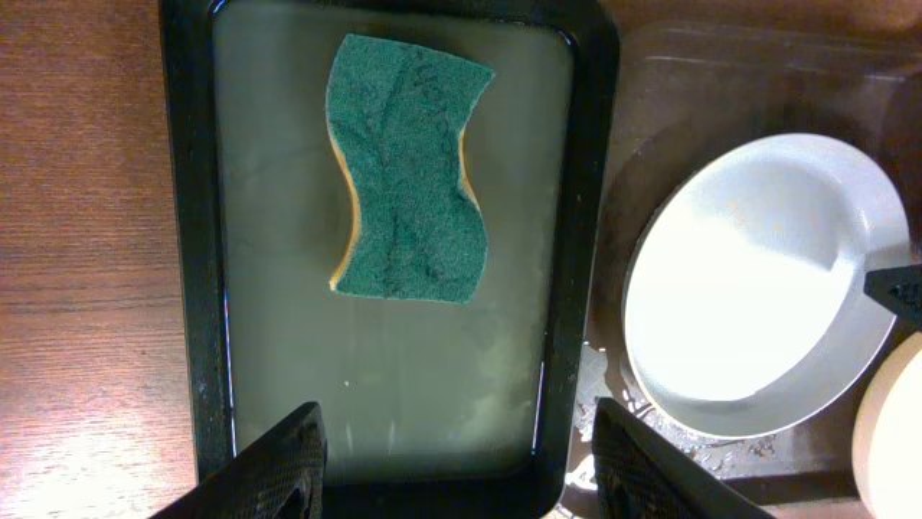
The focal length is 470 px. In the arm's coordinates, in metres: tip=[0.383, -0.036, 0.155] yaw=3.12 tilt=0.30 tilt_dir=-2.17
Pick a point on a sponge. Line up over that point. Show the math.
Sponge: at (405, 88)
Where the gripper would land: (414, 273)
Gap right in the picture: about -0.004 m
Gap up in the picture: about 0.084 m
Picture right, in the arm's axes = (cos(yaw), sin(yaw)) = (cos(3.12), sin(3.12)) = (-1.000, 0.022)
Picture up, in the arm's axes = (-sin(yaw), cos(yaw)) = (-0.022, -1.000)
Move = gap right * picture right + gap up * picture up = -0.004 * (-1.000, 0.022) + 0.084 * (-0.022, -1.000) = (0.002, -0.084) m
Target = tip + move = (0.383, -0.036) + (0.002, -0.084) = (0.385, -0.120) m
Length of the move = sqrt(0.002^2 + (-0.084)^2) = 0.084 m
Lined up already (within 0.02 m)? 0.084 >= 0.02, so no
